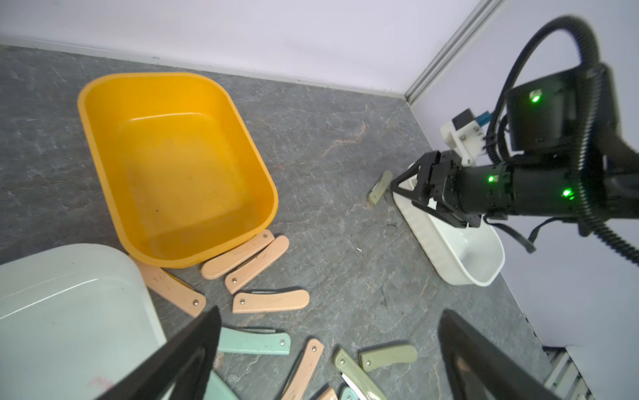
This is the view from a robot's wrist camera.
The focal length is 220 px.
Input: How far does the empty yellow box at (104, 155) sit from the gripper fingertips? Use centimeters. No need to be exact. Leave out the unit.
Output: 30
